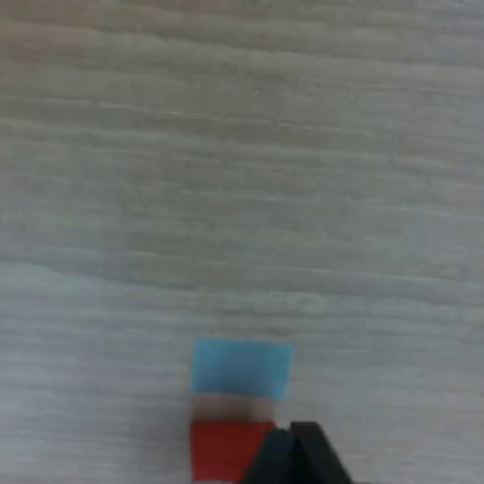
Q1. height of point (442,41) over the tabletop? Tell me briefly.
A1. Its height is 0.0 centimeters.

